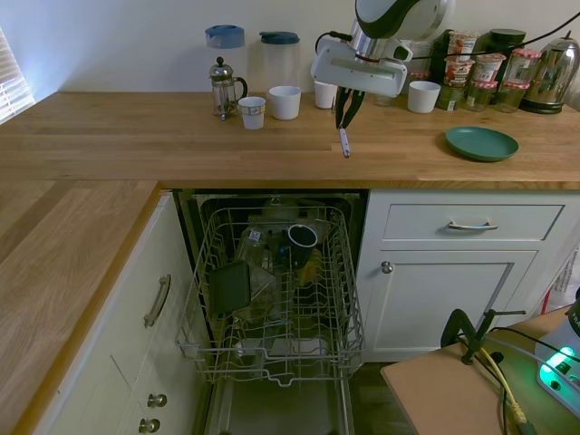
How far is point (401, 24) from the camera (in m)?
0.562
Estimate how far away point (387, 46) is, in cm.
69.4
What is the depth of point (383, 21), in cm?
55.1
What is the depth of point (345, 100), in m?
0.787
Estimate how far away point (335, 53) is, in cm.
71.5
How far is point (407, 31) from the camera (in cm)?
58.4
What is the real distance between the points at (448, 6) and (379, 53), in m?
0.142
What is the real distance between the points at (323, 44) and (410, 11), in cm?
20.9
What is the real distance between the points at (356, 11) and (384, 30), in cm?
5.8
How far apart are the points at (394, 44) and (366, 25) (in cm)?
15.1
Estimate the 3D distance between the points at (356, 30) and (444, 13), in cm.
16.2
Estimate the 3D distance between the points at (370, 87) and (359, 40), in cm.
10.5
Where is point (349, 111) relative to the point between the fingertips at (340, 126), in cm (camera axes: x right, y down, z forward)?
1.5, -2.6, -3.4
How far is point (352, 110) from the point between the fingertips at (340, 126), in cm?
5.0
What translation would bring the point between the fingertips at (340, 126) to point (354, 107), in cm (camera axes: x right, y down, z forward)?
2.7, -3.2, -3.9
